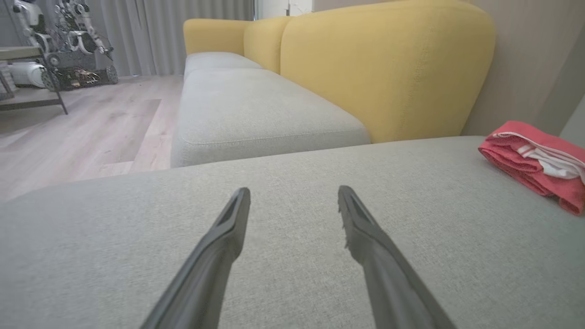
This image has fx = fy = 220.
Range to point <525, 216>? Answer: 26.9 cm
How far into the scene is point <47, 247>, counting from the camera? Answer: 20.9 cm
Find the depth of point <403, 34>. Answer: 58.6 cm
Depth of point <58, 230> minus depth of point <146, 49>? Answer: -267.0 cm
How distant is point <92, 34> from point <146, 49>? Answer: 64.9 cm
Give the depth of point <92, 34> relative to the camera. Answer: 231.3 cm
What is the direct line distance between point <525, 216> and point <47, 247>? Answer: 54.3 cm
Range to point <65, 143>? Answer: 119.5 cm
